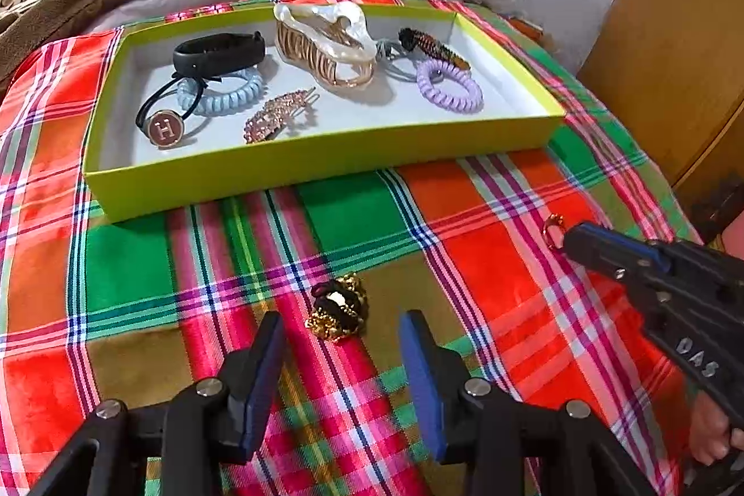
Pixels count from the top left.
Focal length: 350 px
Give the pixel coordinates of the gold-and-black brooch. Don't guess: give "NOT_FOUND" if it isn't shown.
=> (338, 309)
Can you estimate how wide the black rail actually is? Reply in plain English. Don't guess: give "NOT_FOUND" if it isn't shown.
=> NOT_FOUND
